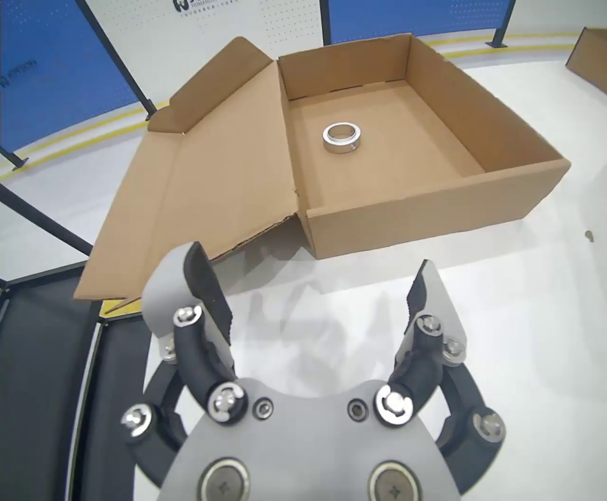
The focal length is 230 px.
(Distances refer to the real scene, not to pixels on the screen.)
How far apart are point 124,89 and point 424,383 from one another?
8.507 ft

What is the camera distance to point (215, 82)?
0.351m

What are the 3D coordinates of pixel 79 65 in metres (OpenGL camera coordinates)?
(-1.690, 1.395, -1.505)

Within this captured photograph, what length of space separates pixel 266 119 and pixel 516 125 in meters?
0.257

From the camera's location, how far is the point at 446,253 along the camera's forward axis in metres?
0.210

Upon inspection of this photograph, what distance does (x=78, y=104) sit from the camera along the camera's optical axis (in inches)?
66.72

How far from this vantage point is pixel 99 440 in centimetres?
56.4

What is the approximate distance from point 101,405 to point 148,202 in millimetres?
730

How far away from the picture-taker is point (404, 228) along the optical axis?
198mm

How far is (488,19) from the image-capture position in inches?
61.54

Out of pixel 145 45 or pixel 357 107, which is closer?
pixel 357 107

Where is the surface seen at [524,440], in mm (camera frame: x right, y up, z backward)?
(146, -126, -132)

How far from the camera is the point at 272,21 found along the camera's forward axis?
1572 millimetres

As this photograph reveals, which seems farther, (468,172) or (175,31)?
(175,31)

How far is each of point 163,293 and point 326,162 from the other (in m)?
0.264

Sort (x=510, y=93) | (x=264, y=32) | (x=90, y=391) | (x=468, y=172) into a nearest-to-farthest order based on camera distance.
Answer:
(x=468, y=172)
(x=510, y=93)
(x=90, y=391)
(x=264, y=32)

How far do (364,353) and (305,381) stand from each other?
0.052 m

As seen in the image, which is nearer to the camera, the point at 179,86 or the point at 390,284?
the point at 390,284

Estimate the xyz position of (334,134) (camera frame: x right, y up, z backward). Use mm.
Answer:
(42, 166, -316)

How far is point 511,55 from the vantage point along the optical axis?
160.1 cm

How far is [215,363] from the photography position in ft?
0.240

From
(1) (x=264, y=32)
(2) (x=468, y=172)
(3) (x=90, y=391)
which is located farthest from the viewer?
(1) (x=264, y=32)

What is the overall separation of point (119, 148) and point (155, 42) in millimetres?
824
